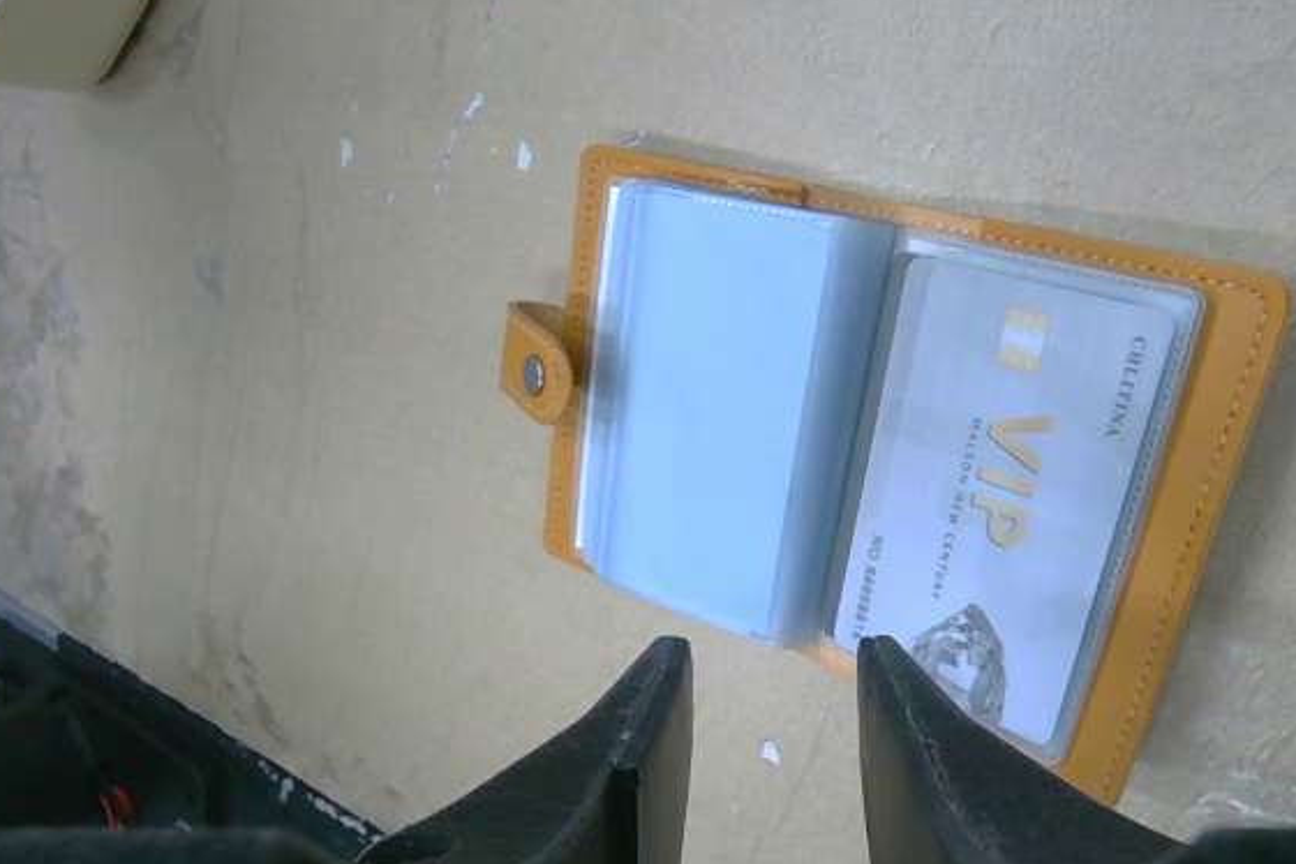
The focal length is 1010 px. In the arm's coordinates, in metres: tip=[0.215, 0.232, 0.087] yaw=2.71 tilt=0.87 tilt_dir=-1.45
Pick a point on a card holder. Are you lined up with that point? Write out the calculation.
Card holder: at (823, 356)
Where the gripper would land, going straight down: (947, 575)
Error right in the picture ≈ -0.026 m
Error up in the picture ≈ 0.044 m
Picture right, in the arm's axes = (cos(yaw), sin(yaw)) = (cos(2.71), sin(2.71)) = (-0.908, 0.418)
Picture up, in the arm's axes = (-sin(yaw), cos(yaw)) = (-0.418, -0.908)
Move = error right * picture right + error up * picture up = -0.026 * (-0.908, 0.418) + 0.044 * (-0.418, -0.908) = (0.005, -0.051) m
New position = tip + move = (0.215, 0.232) + (0.005, -0.051) = (0.220, 0.181) m
Length of the move = sqrt(0.005^2 + (-0.051)^2) = 0.051 m
Lined up (within 0.02 m)? 0.051 >= 0.02, so no
